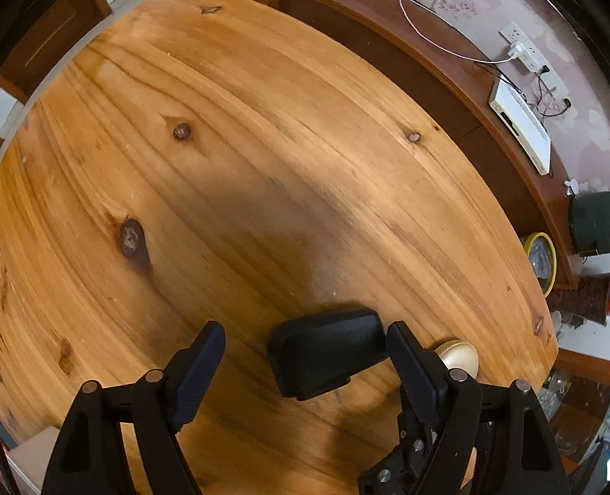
Need depth of the spot at (288, 411) from the camera. about 12.4 cm
Camera-wise, the spot at (200, 112) or the spot at (310, 357), which is closer? the spot at (310, 357)
please estimate depth for the spot at (384, 364) about 13.4 cm
What is the distance between the camera and the spot at (354, 213)? about 13.5 cm
distance from camera to the spot at (96, 245)? about 11.1 cm
